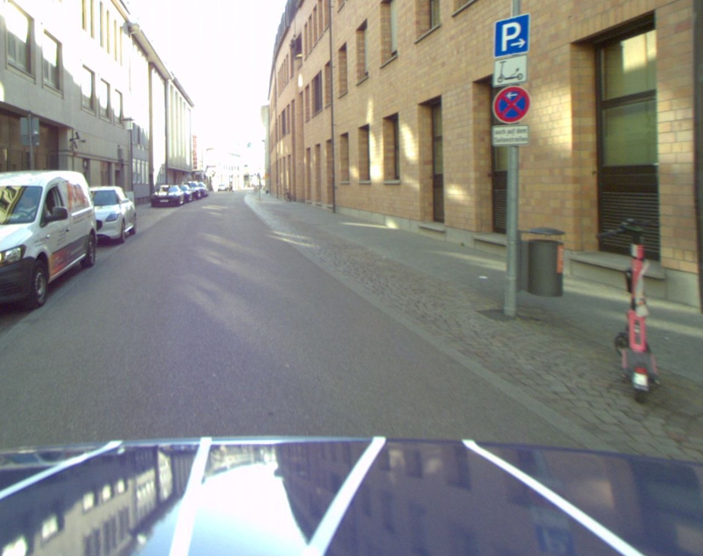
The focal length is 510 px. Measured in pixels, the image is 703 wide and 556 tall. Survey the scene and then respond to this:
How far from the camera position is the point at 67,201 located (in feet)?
24.1

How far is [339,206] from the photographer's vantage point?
23.6m

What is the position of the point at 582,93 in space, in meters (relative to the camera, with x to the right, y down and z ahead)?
(3.28, -2.80, 8.49)

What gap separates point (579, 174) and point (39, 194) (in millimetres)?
7954

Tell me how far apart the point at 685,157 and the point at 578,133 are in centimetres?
186

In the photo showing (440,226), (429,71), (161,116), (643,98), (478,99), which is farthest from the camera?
(161,116)

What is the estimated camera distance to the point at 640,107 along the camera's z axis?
25.9 ft

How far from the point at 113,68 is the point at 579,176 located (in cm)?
2459

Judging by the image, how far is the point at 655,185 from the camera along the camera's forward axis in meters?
7.72

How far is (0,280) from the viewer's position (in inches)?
203

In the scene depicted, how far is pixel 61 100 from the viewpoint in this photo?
16.4m

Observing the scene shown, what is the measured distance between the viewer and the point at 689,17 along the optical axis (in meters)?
6.61

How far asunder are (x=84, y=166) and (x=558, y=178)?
18.6m

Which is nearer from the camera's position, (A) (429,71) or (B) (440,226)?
(A) (429,71)

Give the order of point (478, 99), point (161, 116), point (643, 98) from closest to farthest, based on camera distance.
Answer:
1. point (643, 98)
2. point (478, 99)
3. point (161, 116)

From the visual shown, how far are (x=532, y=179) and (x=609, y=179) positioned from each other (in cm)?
127

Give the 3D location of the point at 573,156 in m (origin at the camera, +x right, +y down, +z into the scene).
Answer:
(3.14, -1.88, 8.64)

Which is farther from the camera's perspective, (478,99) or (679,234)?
(478,99)

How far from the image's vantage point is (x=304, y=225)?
66.8ft

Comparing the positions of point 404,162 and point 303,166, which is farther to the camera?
point 303,166

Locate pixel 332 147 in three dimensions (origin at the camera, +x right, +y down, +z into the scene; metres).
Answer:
(-1.06, -6.46, 25.56)

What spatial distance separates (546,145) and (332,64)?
15910 millimetres

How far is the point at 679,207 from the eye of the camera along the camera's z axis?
23.4 feet
